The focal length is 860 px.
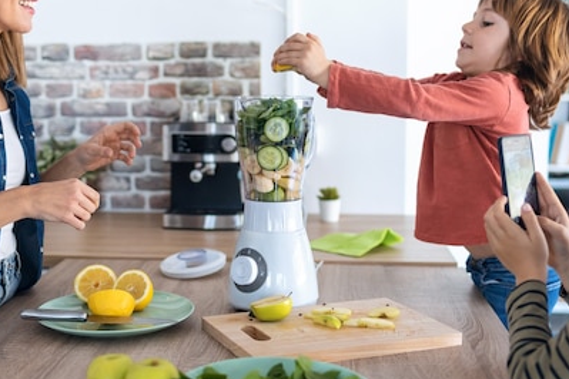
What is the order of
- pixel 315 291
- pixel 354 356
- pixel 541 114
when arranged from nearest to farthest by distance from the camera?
pixel 354 356
pixel 315 291
pixel 541 114

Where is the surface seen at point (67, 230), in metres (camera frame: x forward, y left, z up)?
(2.71, 0.69, -0.13)

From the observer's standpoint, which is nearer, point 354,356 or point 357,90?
point 354,356

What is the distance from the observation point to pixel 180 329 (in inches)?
60.4

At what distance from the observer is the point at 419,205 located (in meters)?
2.08

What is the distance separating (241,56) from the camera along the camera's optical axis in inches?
115

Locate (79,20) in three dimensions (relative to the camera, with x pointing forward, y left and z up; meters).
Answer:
(2.96, 0.71, 0.59)

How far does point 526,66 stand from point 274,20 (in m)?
1.11

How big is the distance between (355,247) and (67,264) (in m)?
0.75

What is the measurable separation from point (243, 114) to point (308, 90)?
129cm

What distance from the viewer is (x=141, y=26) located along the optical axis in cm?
294

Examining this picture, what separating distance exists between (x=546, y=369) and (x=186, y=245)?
1485 millimetres

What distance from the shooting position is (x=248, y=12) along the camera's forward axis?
115 inches

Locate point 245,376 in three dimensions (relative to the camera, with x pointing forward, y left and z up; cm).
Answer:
(108, 5, -23)

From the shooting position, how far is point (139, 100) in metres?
2.99

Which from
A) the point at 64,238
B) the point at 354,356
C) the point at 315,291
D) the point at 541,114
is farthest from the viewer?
the point at 64,238

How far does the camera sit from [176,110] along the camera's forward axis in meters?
2.98

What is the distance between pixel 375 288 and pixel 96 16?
1.60 m

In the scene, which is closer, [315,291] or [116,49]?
[315,291]

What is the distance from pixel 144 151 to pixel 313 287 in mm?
1489

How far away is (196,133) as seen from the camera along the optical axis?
2685mm

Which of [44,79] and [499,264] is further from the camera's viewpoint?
[44,79]

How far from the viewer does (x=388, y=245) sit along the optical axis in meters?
2.36
